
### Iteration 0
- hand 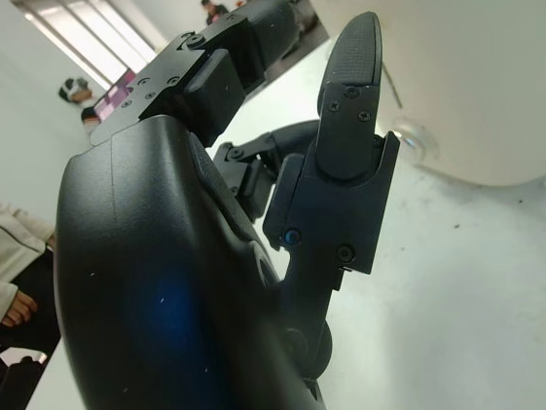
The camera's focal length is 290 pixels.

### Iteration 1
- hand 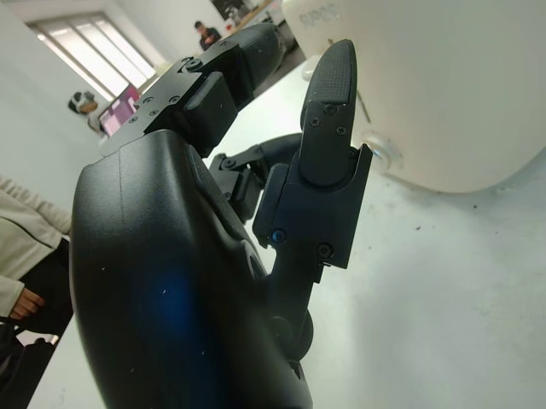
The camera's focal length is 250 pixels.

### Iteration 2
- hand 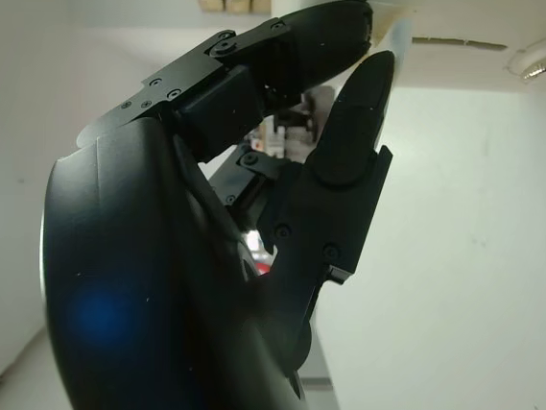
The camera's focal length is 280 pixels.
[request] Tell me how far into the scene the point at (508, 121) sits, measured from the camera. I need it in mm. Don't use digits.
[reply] Two hundred seven millimetres
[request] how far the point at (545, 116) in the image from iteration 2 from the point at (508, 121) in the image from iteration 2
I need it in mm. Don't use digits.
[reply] Twenty-five millimetres
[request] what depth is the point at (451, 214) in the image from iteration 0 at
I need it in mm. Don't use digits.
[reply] One hundred seventy-seven millimetres
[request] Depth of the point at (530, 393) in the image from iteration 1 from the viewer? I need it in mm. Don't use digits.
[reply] Ninety-six millimetres
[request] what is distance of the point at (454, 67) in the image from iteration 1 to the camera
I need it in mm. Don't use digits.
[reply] One hundred fourteen millimetres
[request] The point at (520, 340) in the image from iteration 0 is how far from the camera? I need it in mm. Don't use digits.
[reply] One hundred twenty-two millimetres
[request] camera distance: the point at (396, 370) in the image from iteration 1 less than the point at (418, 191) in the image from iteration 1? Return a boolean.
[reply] True
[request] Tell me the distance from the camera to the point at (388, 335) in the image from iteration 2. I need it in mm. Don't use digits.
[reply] Four hundred sixteen millimetres
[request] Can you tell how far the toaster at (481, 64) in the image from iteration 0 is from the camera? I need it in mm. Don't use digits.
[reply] One hundred twenty-two millimetres
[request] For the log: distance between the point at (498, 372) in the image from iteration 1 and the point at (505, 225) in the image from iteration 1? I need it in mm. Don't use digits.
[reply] Seventy-eight millimetres
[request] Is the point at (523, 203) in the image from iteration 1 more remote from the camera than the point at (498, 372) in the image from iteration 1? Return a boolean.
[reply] True
